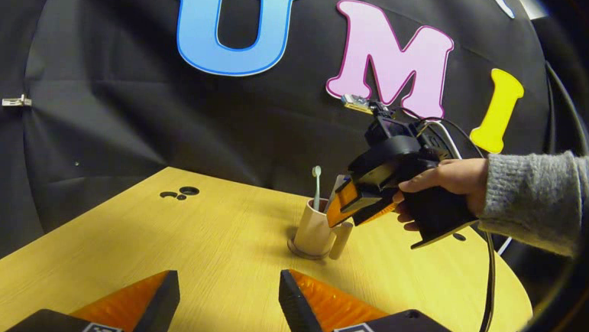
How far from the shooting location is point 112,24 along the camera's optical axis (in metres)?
0.422

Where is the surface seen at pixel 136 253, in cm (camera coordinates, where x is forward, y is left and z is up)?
(30.7, 24.2, -16.4)

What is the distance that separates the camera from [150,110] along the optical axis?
1.843 feet

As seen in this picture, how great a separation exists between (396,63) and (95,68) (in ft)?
2.658

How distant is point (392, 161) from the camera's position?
0.828 ft

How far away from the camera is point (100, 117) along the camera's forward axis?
0.505 meters

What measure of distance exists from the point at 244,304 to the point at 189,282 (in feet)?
0.288

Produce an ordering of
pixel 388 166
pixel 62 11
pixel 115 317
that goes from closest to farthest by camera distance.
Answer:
pixel 115 317 → pixel 388 166 → pixel 62 11

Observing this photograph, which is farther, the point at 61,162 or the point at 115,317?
the point at 61,162

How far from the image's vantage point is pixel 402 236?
0.608 meters

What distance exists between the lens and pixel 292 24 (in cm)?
49.8

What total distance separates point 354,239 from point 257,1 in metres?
0.678

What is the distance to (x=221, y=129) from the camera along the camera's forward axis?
2.066 ft

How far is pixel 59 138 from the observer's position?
42.9cm

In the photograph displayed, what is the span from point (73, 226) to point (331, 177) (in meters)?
0.650

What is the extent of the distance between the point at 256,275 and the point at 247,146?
40.5 cm

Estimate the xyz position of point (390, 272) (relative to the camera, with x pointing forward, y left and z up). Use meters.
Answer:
(0.436, -0.214, -0.240)

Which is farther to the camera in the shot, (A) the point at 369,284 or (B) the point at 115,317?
(A) the point at 369,284

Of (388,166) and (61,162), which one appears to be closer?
(388,166)

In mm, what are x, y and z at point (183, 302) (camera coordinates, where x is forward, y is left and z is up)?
(253, 132, -209)

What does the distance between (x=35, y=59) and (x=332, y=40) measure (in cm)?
78.8

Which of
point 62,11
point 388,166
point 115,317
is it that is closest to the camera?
point 115,317

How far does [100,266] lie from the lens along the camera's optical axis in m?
0.245
